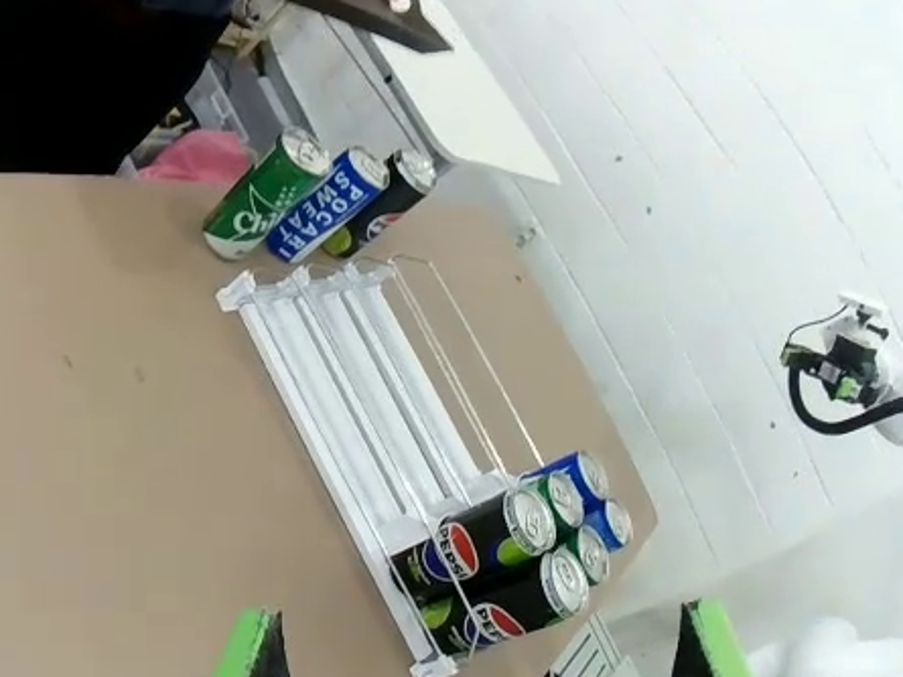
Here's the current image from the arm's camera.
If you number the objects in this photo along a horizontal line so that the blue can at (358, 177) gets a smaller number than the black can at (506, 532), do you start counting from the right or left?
Left.
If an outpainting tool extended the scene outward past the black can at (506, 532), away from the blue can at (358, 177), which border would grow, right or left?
Right.
